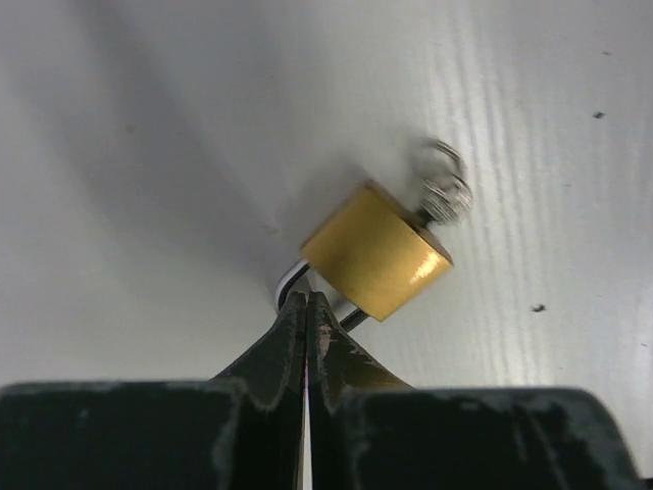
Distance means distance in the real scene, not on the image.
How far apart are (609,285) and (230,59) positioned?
0.140m

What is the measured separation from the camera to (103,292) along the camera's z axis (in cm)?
15.8

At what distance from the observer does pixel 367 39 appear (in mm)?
120

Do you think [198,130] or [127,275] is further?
[127,275]

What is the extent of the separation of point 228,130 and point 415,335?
9.5cm

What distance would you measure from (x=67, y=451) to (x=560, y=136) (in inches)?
5.45

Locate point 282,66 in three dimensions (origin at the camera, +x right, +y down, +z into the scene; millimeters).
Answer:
(-13, -50, 124)

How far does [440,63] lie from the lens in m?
0.122

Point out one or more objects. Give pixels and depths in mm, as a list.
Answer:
- key (443,186): 136 mm
- small brass padlock (377,250): 132 mm

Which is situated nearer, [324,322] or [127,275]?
[324,322]

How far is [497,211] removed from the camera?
0.456ft

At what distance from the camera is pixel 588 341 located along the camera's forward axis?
0.157 metres

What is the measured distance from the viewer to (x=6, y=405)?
0.032 metres

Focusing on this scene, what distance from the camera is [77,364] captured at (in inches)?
6.80

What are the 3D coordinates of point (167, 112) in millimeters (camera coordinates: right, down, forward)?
(-48, -40, 130)

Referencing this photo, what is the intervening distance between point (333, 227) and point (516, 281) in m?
0.065

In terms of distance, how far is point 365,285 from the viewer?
13.6 cm
